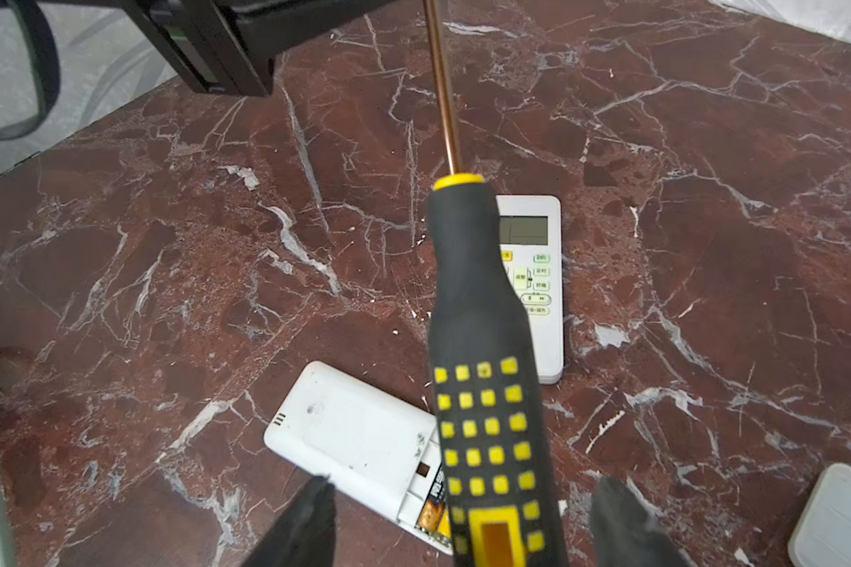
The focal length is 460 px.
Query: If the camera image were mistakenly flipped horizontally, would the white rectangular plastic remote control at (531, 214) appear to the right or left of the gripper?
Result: Left.
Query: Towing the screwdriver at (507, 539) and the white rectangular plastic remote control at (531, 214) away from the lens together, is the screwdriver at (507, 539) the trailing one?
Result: Yes.
